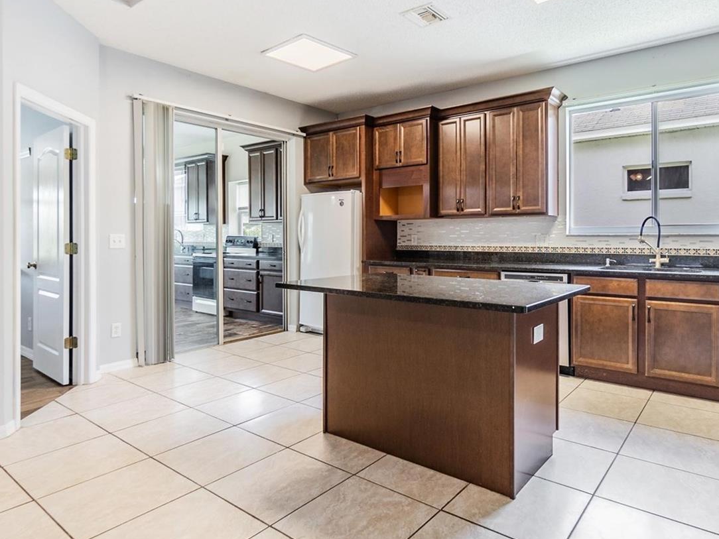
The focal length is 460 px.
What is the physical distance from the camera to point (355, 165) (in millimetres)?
5324

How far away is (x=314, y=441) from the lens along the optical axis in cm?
268

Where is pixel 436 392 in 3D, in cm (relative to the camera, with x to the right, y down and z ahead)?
(39, 60, 224)

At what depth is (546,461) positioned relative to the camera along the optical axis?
2297 mm

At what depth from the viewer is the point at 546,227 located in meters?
4.36

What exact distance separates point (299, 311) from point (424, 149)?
8.11 ft

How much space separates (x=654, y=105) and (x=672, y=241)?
1206 millimetres

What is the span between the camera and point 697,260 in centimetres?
344

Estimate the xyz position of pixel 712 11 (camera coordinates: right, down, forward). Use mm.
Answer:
(2535, -1857, 2955)

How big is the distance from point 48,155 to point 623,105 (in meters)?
5.03

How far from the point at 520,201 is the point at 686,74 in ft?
5.56

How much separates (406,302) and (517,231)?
277 cm

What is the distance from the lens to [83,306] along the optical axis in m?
3.96

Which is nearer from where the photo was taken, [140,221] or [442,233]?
[140,221]

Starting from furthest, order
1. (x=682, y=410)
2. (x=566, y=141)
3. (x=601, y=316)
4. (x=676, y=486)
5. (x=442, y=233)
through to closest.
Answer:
(x=442, y=233) → (x=566, y=141) → (x=601, y=316) → (x=682, y=410) → (x=676, y=486)

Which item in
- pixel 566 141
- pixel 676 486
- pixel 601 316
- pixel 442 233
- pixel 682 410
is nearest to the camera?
pixel 676 486

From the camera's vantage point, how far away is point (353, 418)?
2.65 m

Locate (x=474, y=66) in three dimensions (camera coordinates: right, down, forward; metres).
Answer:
(1.12, -1.96, 4.26)

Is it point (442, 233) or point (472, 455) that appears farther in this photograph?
point (442, 233)

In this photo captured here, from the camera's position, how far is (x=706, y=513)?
1777 millimetres

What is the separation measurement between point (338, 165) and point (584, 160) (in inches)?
108

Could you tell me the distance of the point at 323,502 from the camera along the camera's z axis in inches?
80.9

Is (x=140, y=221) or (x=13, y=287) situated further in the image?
(x=140, y=221)
